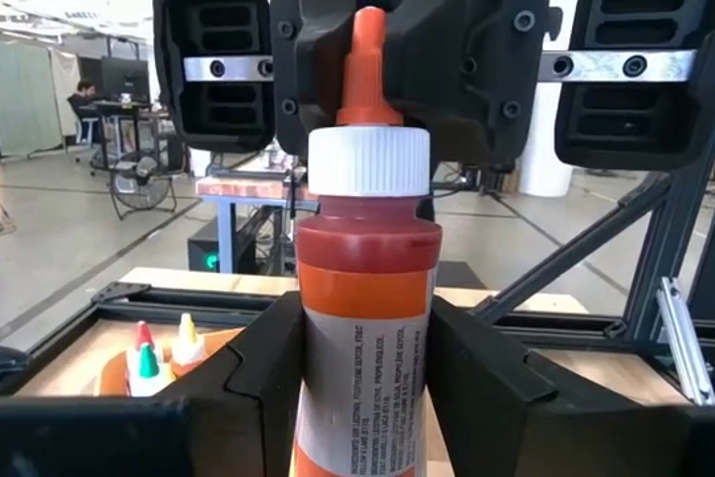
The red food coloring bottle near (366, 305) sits 0.02 meters from the gripper's fingertips.
